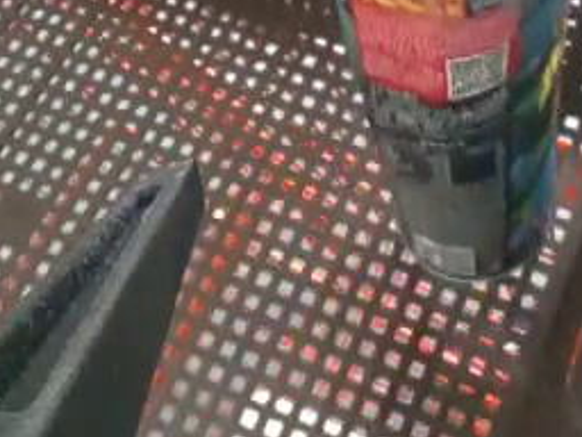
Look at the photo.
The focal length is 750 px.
Operator: Let me know how far beyond the point at x=417, y=281 the point at x=169, y=53 sits along the viewing direction. (Unit: centimeters)
Robot: 7.2
Operator: What's the z-distance of the point at x=132, y=60 from the camera (centimeters)?
Robot: 37.3
Operator: What's the z-distance of the point at x=214, y=426 from the camera (centimeters)?
Robot: 29.7
Operator: checking depth order, the point at x=458, y=378 or the point at x=217, y=265 nearer the camera?
Robot: point at x=458, y=378
Operator: Using depth, how far is the point at x=169, y=53 from the point at x=437, y=340 (centimeters)?
Robot: 18.7
